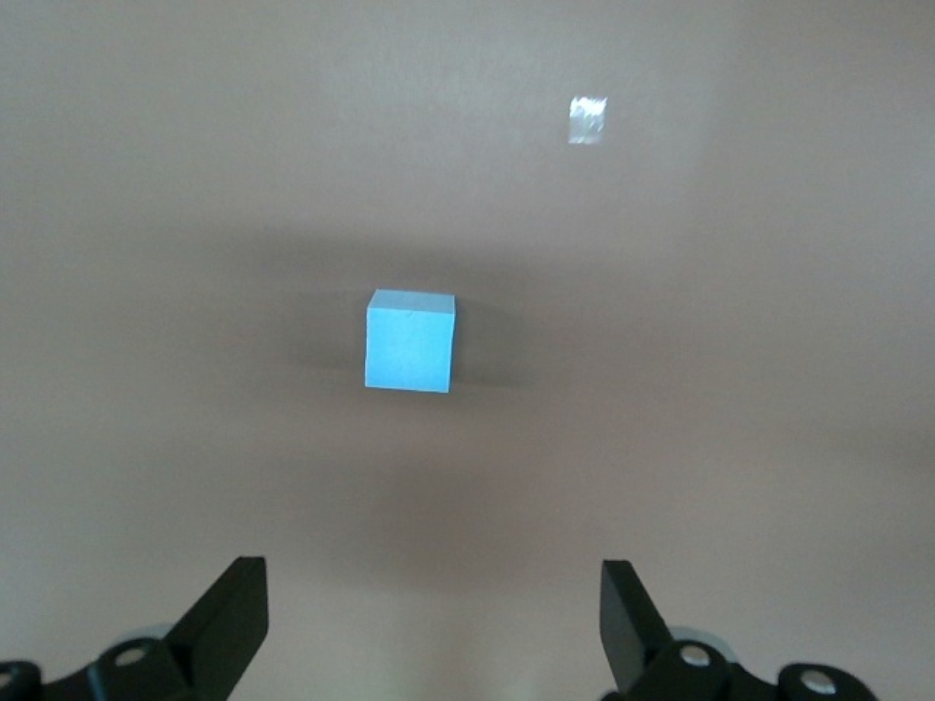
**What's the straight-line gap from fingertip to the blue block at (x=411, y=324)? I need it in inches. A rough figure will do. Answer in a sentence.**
The separation between the fingertips and the blue block at (x=411, y=324) measures 10 in.

